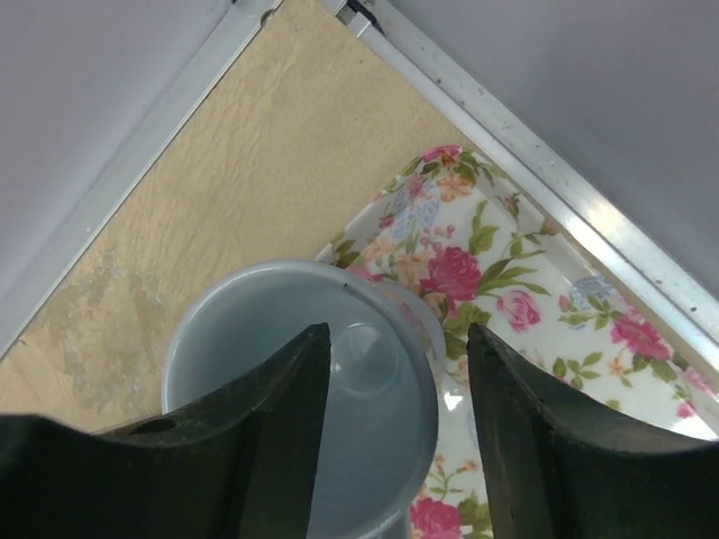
<question>How much extra distance from the camera does the surface at 609,65 have compared with the surface at 527,454, in centimeters?</question>
<answer>12.4 centimeters</answer>
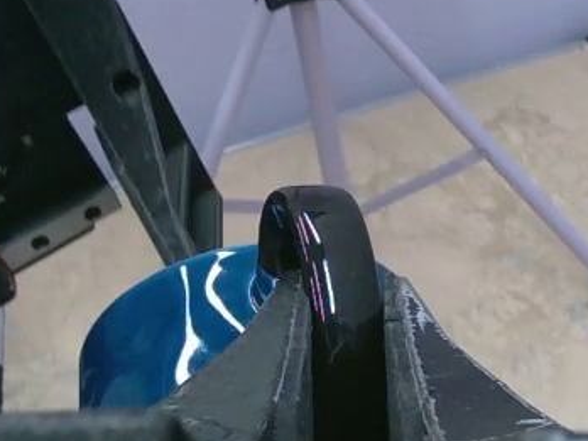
<question>How much extra distance from the camera does the surface at 465,274 have compared with the surface at 32,17, in centimeters?</question>
<answer>36.5 centimeters</answer>
